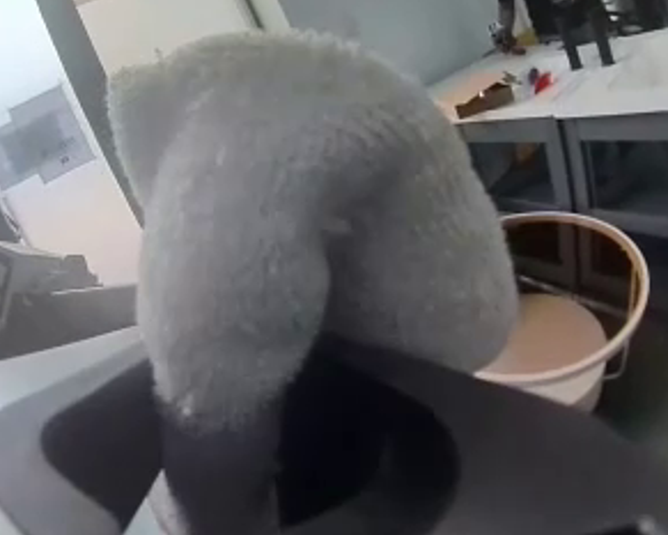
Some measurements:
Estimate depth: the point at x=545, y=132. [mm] 930 millimeters.
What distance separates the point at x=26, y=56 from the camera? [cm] 100.7 centimeters.
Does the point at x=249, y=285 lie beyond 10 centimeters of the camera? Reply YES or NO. NO.
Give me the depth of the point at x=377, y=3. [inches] 64.8 inches.
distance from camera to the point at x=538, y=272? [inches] 49.8 inches.
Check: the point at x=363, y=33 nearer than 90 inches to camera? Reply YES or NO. YES.
